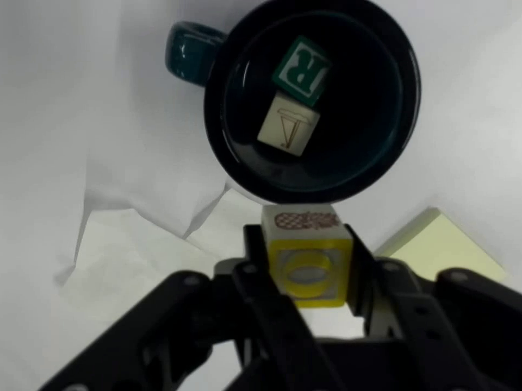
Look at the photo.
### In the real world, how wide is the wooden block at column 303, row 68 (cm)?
about 3 cm

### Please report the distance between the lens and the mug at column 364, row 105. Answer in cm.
about 23 cm

